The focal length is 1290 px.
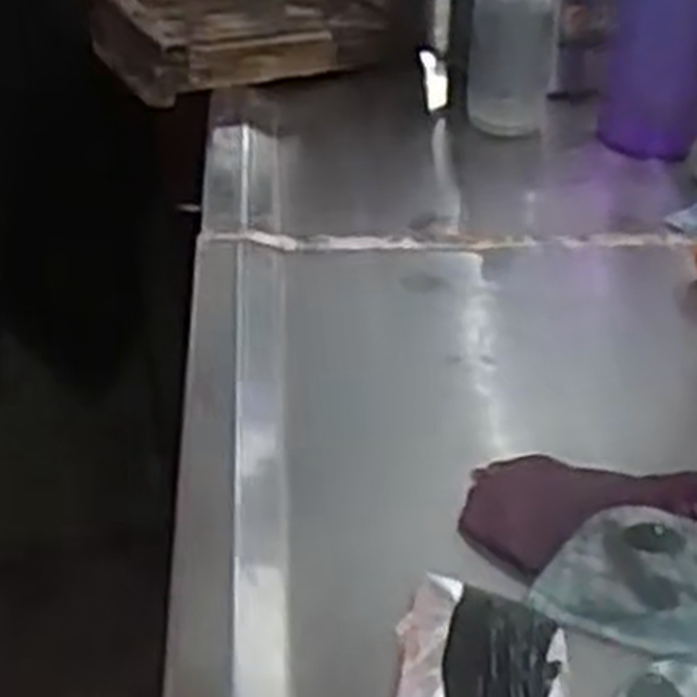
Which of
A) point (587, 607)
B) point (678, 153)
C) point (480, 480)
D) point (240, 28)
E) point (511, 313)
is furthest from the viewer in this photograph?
point (240, 28)

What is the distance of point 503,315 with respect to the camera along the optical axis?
68.3 cm

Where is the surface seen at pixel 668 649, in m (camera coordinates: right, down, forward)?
(0.120, 0.113, 0.477)

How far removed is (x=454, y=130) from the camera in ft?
2.992

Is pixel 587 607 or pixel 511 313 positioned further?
pixel 511 313

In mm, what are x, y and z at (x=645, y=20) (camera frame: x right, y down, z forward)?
(198, -219, 842)

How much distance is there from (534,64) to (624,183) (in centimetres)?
10.0

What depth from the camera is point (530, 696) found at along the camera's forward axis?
458mm

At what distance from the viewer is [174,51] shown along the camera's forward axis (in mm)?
866

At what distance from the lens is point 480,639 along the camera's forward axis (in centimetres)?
48.1

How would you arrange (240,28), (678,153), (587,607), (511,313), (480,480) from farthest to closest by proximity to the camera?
(240,28), (678,153), (511,313), (480,480), (587,607)

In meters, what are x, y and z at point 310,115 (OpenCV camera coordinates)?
(-0.026, -0.162, 0.900)

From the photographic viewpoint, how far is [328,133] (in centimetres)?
88.6

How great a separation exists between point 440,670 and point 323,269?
1.033ft

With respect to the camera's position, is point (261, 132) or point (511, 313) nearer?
point (511, 313)

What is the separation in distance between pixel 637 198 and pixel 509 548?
0.350 meters

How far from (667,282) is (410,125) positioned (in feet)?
0.790

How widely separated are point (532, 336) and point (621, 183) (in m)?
0.214

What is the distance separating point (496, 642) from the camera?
1.570ft

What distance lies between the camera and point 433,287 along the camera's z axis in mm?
717

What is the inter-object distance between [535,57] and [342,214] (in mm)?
164

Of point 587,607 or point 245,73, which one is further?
point 245,73

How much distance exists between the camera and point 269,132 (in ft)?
2.947
